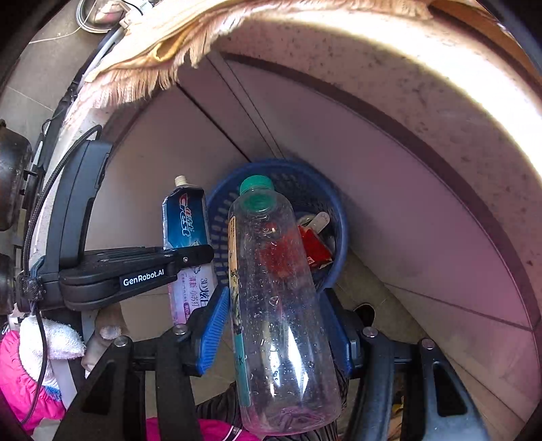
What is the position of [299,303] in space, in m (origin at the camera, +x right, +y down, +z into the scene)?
(0.013, 0.035, 0.102)

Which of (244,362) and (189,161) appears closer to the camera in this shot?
(244,362)

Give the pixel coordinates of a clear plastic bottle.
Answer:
(277,305)

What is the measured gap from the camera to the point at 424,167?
3.59 inches

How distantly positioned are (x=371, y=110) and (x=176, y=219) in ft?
0.574

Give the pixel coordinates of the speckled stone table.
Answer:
(423, 77)

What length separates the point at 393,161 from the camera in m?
0.117

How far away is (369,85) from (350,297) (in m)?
0.775

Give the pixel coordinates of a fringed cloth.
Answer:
(146, 57)

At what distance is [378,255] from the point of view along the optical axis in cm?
37.2

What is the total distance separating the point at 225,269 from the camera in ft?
1.287

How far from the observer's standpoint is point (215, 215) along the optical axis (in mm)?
377

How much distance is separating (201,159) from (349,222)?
0.950ft

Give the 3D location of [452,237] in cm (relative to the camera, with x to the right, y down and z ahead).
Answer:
(12.9, 0.2, 10.9)

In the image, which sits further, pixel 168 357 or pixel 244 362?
pixel 244 362

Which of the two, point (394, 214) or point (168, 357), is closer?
point (168, 357)

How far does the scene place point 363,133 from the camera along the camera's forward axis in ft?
0.391

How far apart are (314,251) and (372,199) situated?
21.9 centimetres

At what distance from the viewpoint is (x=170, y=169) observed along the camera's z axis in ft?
0.937

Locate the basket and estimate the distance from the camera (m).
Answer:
(339, 216), 0.270 m

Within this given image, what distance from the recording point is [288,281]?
10.9cm
